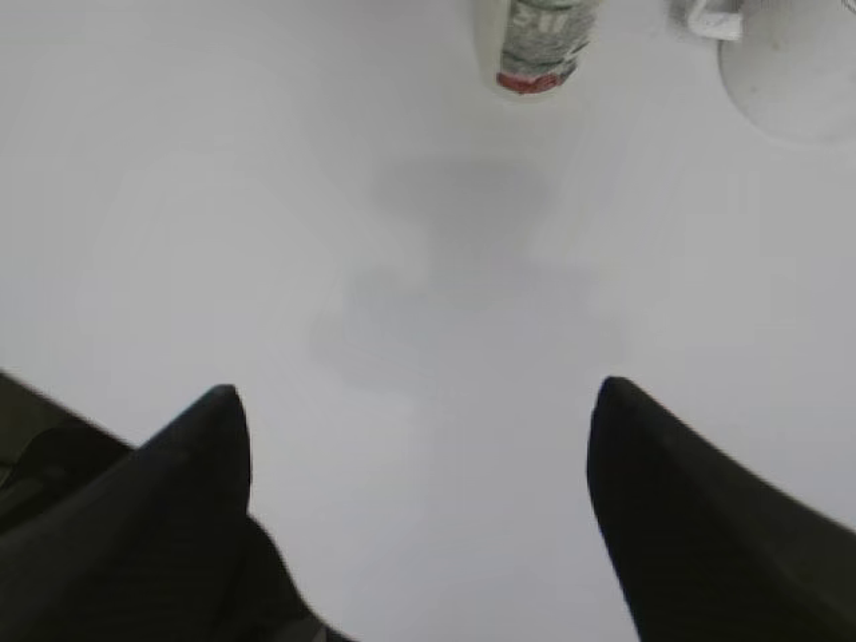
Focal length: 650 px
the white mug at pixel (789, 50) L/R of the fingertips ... right
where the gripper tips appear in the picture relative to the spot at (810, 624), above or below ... above
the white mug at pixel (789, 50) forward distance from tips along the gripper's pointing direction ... 8 inches
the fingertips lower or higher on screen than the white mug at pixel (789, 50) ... lower
